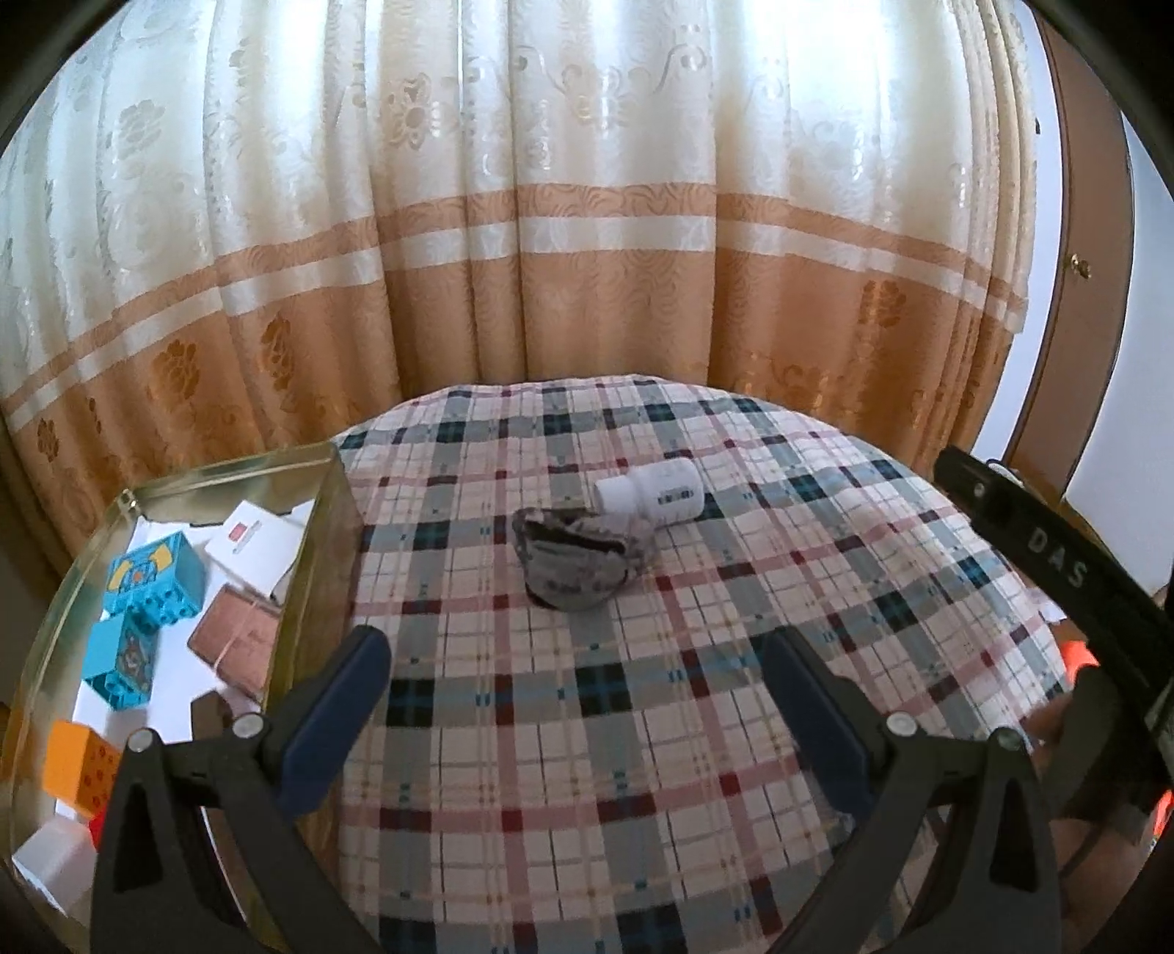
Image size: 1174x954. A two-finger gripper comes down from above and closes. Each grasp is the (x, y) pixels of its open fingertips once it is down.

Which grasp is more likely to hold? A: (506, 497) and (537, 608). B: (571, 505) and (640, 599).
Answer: B

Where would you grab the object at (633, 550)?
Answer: [[579, 501], [665, 591]]

